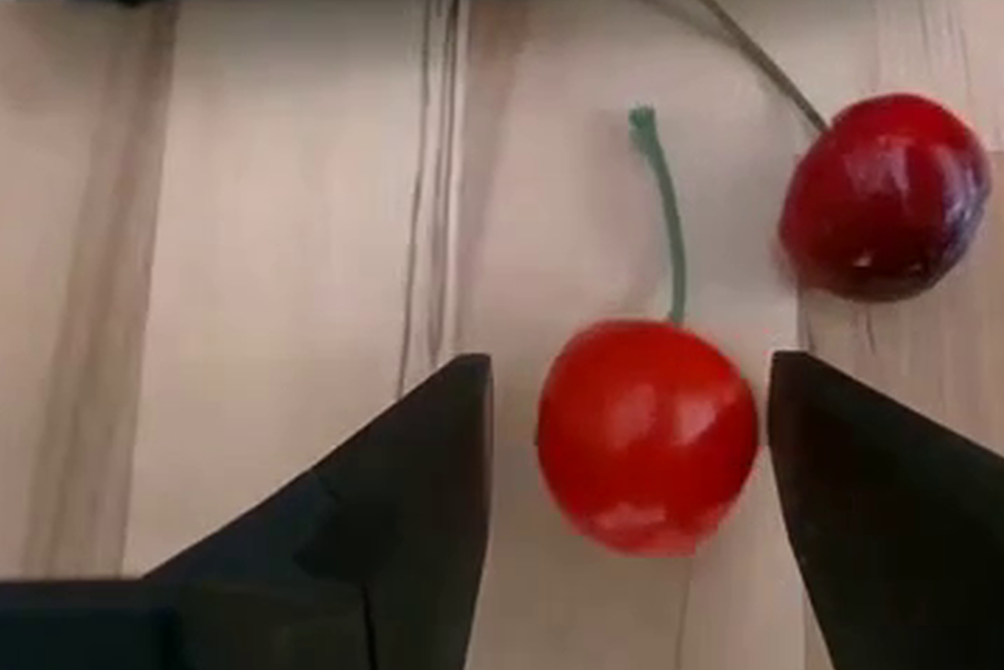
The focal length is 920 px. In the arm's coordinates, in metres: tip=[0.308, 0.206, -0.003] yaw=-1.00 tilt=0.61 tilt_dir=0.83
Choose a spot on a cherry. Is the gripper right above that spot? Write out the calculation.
Cherry: at (643, 427)
Going straight down, the gripper lands at: (644, 391)
Error right in the picture ~ 0.001 m
Error up in the picture ~ -0.004 m
Picture right, in the arm's axes = (cos(yaw), sin(yaw)) = (cos(-1.00), sin(-1.00)) = (0.540, -0.841)
Picture up, in the arm's axes = (-sin(yaw), cos(yaw)) = (0.841, 0.540)
Move = error right * picture right + error up * picture up = 0.001 * (0.540, -0.841) + (-0.004) * (0.841, 0.540) = (-0.003, -0.003) m
New position = tip + move = (0.308, 0.206) + (-0.003, -0.003) = (0.305, 0.203) m
Distance to move = sqrt((-0.003)**2 + (-0.003)**2) = 0.004 m
Lined up (within 0.02 m)? 0.004 < 0.02, so yes
